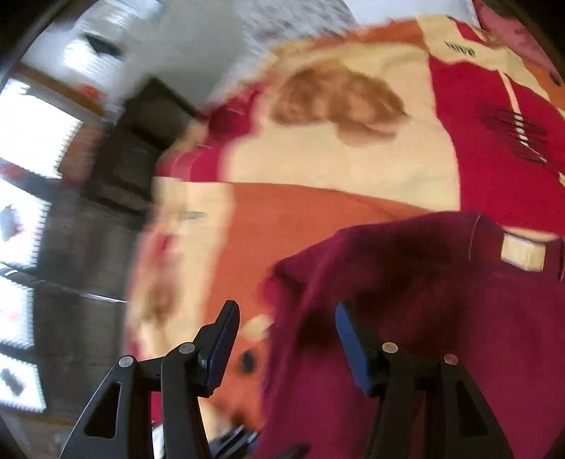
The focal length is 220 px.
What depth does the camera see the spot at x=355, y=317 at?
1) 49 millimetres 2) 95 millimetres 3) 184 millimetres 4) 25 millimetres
2
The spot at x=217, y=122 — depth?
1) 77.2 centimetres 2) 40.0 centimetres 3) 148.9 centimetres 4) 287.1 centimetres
2
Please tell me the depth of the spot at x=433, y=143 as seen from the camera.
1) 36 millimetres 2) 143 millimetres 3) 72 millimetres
2
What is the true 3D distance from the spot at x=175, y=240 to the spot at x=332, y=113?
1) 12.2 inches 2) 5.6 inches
1
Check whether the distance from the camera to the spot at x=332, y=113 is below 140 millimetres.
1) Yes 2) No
2
